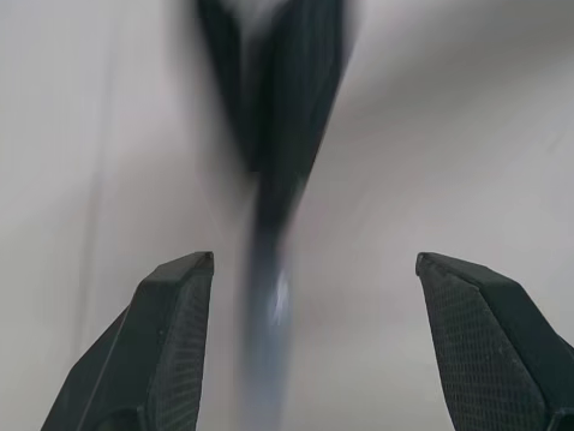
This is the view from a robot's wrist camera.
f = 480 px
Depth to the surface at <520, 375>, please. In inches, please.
2.5 in
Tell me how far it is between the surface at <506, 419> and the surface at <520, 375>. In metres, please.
0.008 m
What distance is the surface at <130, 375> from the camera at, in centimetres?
6.1 cm
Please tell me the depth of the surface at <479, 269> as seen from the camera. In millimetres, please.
86 mm
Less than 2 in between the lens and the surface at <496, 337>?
No
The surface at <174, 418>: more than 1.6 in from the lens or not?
Yes
